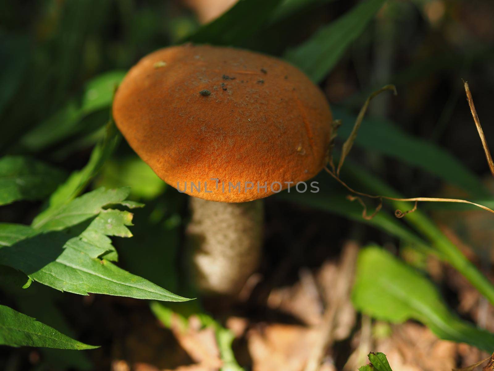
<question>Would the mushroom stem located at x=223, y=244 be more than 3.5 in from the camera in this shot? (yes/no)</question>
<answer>yes</answer>
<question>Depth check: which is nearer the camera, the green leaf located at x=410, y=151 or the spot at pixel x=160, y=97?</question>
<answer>spot at pixel x=160, y=97</answer>
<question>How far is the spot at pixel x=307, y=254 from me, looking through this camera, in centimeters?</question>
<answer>21.6</answer>
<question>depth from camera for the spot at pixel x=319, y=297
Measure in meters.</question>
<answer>0.200</answer>
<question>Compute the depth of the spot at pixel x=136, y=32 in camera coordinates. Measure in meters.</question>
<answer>0.250</answer>
